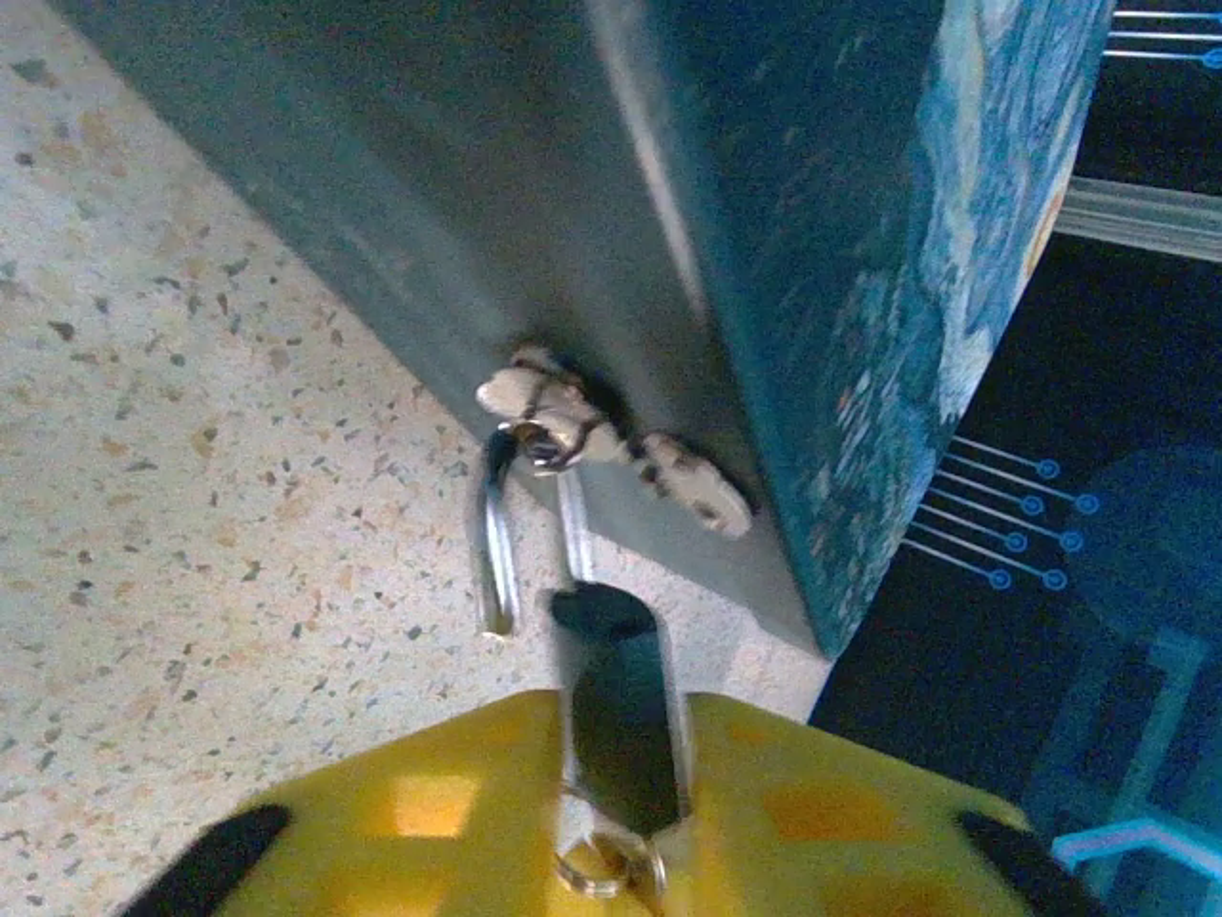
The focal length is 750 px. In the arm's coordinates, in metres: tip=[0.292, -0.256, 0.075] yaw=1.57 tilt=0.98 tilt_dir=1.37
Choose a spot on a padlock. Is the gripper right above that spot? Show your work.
Padlock: pixel (621, 717)
Spot straight below the gripper: (303, 534)
Gap right in the picture ≈ -0.006 m, after correcting for the viewing angle (in raw pixels, the point is right of the landing spot)
Gap up in the picture ≈ 0.013 m, after correcting for the viewing angle (in raw pixels, the point is below the landing spot)
Picture right, in the arm's axes = (cos(yaw), sin(yaw)) = (cos(1.57), sin(1.57)) = (0.001, 1.000)
Picture up, in the arm's axes = (-sin(yaw), cos(yaw)) = (-1.000, 0.001)
Move = gap right × picture right + gap up × picture up = -0.006 × (0.001, 1.000) + 0.013 × (-1.000, 0.001) = (-0.013, -0.006) m
Goal = tip + move = (0.292, -0.256) + (-0.013, -0.006) = (0.279, -0.262) m
Distance to move = √((-0.013)² + (-0.006)²) = 0.014 m
Lined up (within 0.02 m)? 0.014 < 0.02, so yes
